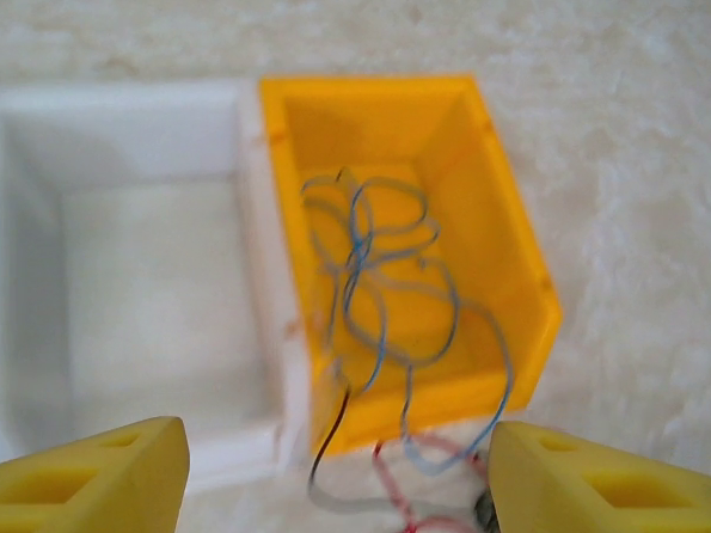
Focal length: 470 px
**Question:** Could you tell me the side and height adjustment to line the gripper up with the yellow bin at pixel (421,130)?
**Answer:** 4.9 cm right and 2.4 cm up.

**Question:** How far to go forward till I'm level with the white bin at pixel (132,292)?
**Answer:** About 15.6 cm along the axis.

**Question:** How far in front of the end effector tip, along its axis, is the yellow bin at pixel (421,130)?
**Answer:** 22.0 cm from the fingertips.

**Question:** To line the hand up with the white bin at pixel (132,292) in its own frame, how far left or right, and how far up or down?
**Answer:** Move 11.3 cm left and 5.1 cm down.

